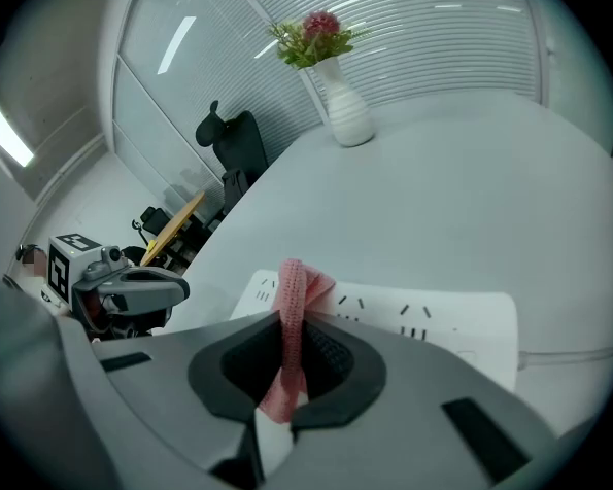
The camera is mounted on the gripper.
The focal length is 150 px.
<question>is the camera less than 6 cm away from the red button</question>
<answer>There isn't a red button in this view.</answer>
